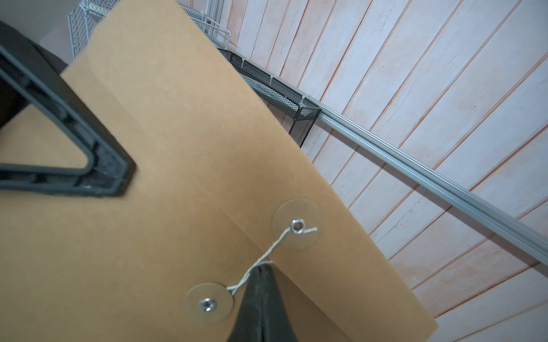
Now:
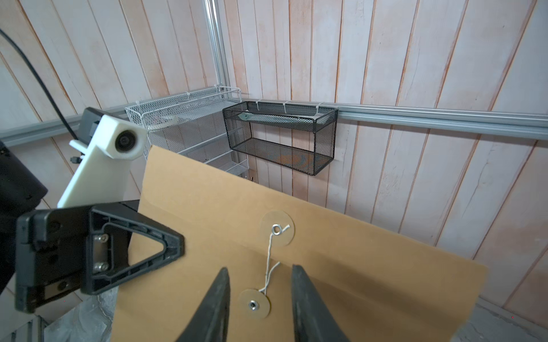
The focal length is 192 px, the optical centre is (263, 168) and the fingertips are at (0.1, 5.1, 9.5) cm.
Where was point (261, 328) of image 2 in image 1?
[198, 334]
